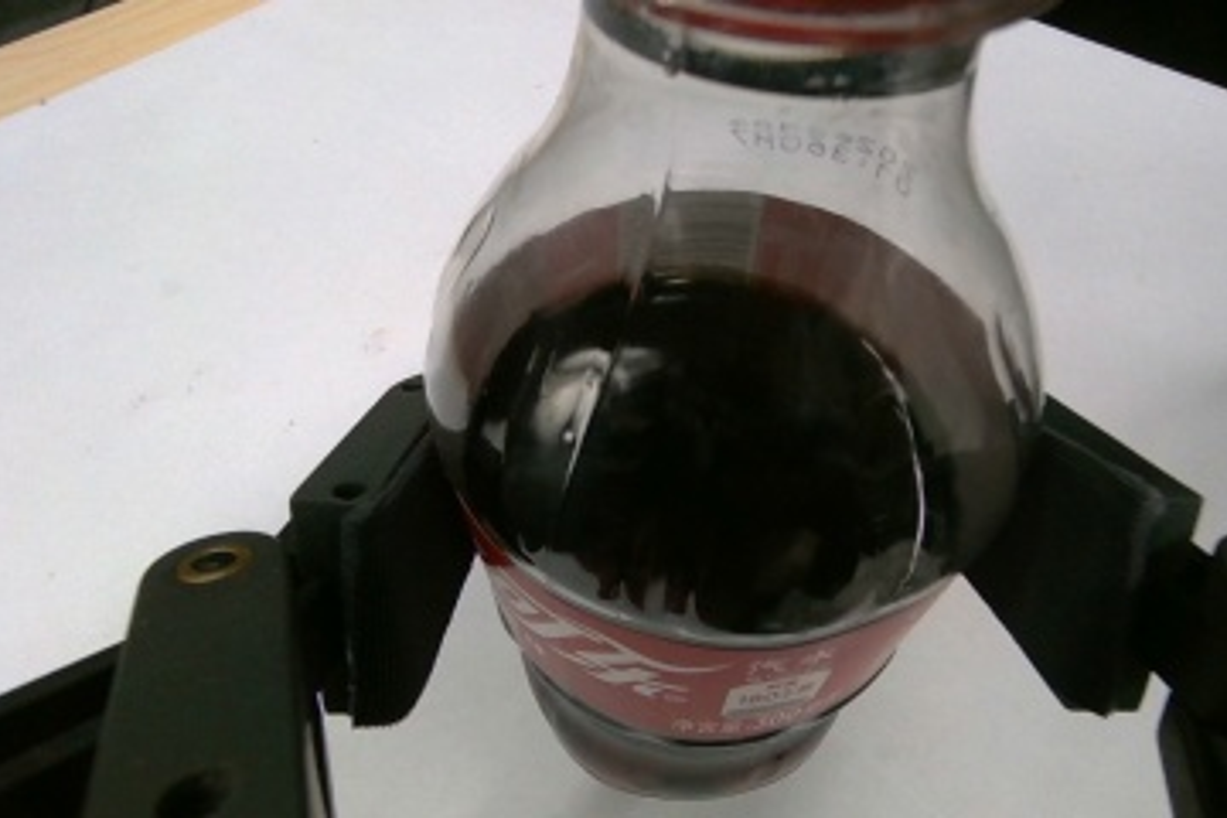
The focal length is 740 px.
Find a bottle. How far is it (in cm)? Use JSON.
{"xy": [737, 383], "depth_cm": 6.4}
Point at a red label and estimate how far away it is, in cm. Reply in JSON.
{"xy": [676, 690], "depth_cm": 7.9}
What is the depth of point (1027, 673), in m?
0.207
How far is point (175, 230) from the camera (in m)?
0.287
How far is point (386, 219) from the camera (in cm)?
29.7
